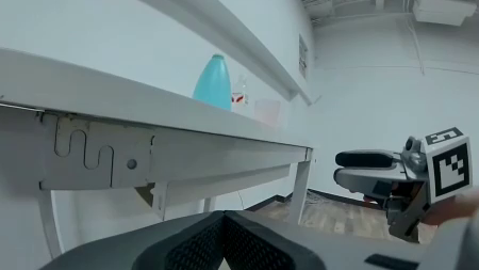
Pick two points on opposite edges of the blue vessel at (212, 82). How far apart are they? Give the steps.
Physical span ~ 6.2 cm
Opposite edges: (197, 82), (229, 82)
Span in pixels = 229 - 197 = 32 px
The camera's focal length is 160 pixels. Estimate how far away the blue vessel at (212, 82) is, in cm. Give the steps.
Depth = focal length * physical span / span in pixels = 160 * 6.2 / 32 = 31.0 cm
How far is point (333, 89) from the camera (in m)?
2.233
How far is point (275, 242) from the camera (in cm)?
6.8
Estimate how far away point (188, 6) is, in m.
0.794
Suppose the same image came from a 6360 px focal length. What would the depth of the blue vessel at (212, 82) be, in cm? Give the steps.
Depth = focal length * physical span / span in pixels = 6360 * 6.2 / 32 = 1232.2 cm
